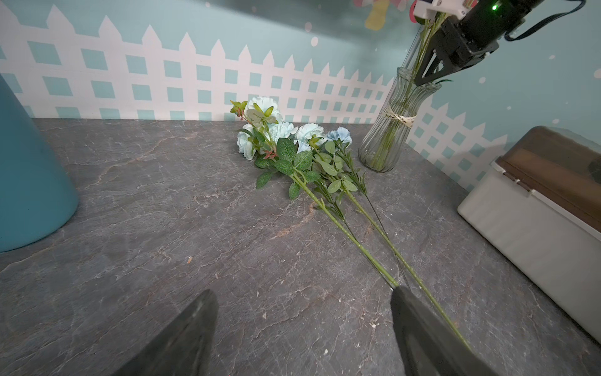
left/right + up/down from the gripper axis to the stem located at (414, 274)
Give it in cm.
right 17.6 centimetres, down 18.5 centimetres
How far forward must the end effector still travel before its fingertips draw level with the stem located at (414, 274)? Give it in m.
about 0.172 metres
